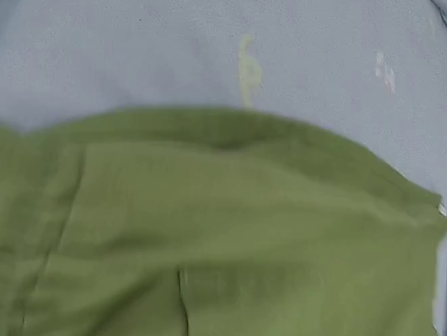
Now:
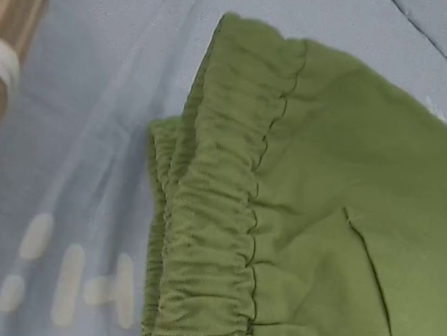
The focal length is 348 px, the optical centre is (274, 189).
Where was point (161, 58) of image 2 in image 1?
out of view
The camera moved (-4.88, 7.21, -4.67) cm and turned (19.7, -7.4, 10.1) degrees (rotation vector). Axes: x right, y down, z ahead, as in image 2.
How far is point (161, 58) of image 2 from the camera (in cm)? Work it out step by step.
In image 1: out of view, so can't triangulate
Depth ≈ 17.0 cm
